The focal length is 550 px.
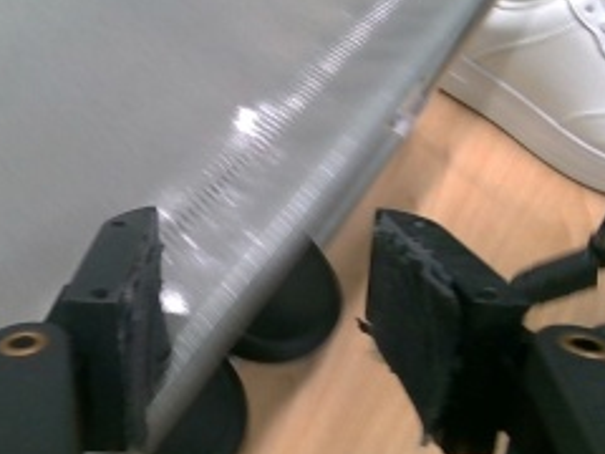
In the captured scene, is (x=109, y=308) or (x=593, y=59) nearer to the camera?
(x=109, y=308)

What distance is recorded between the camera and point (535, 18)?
419mm

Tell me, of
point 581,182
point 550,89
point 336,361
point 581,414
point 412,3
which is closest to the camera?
point 581,414

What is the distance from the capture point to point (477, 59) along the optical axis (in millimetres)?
451

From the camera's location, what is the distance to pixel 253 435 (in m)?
0.290

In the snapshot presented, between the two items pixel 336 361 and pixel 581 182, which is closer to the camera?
pixel 336 361

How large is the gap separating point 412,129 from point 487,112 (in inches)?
2.72

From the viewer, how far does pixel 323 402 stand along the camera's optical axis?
1.023 feet

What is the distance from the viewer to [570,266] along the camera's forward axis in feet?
0.888

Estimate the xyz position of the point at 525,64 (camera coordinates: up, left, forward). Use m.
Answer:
(0.119, -0.160, 0.436)

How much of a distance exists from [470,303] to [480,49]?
409mm

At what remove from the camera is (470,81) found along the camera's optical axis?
465mm

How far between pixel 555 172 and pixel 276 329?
295 mm

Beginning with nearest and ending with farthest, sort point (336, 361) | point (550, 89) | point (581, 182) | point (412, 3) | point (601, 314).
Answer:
point (412, 3), point (336, 361), point (601, 314), point (550, 89), point (581, 182)

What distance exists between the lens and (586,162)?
455 mm

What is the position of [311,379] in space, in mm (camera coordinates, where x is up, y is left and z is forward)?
(-88, -4, 317)

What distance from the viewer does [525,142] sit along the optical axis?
1.545 feet

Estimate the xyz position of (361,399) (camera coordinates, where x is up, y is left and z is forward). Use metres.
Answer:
(-0.099, -0.033, 0.320)

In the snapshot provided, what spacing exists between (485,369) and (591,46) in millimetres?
407

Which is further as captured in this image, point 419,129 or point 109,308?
point 419,129

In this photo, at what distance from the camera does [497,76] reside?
452 millimetres

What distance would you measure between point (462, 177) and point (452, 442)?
1.215 feet

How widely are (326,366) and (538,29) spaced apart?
28.4 cm
